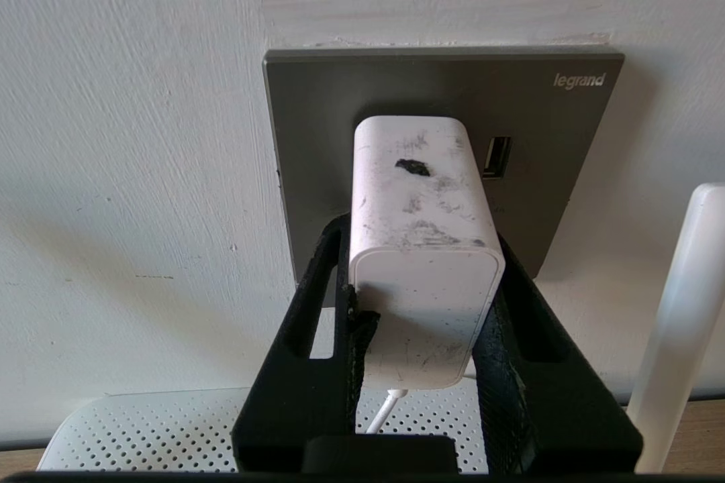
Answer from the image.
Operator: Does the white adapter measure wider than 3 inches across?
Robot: No.
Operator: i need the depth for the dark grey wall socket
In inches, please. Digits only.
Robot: 4.4
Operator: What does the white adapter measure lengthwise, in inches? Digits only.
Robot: 2.8
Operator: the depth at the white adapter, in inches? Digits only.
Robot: 3.3
